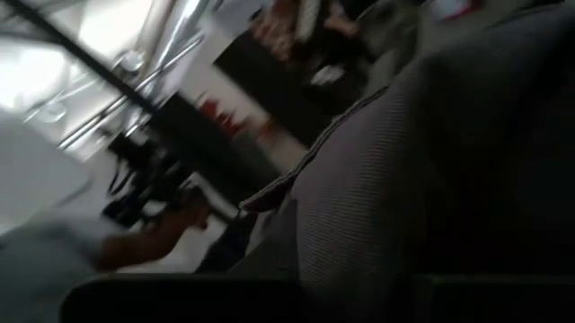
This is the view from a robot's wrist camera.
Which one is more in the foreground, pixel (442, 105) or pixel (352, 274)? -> pixel (352, 274)
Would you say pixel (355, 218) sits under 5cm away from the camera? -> no
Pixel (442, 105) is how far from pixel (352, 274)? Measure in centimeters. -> 6.0
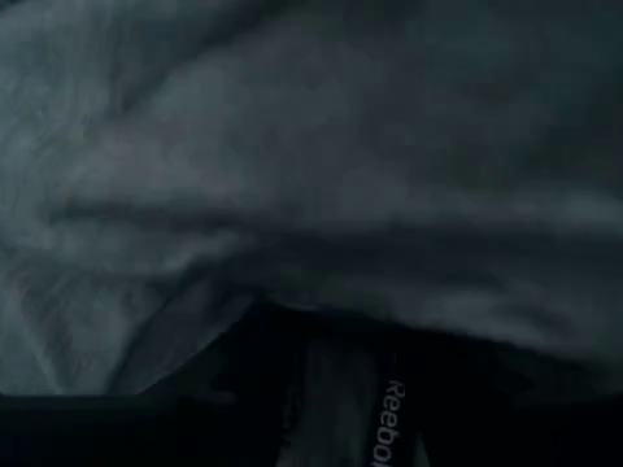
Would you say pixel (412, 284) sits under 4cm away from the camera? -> no
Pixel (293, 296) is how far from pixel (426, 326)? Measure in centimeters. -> 2.8
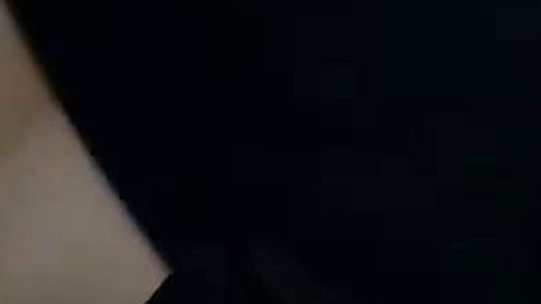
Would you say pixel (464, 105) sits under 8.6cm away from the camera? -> no
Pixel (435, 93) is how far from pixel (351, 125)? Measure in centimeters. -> 3.8
